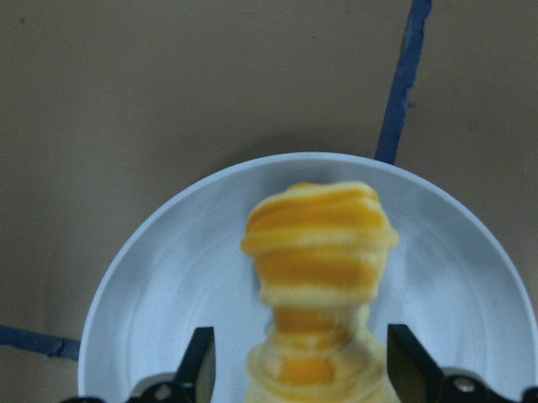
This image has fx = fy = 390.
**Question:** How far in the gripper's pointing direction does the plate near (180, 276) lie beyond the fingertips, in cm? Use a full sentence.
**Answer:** Projected onto the approach axis, the distance from the fingertips to the plate near (180, 276) comes to 2.8 cm.

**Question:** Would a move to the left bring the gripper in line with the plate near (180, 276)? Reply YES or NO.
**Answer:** YES

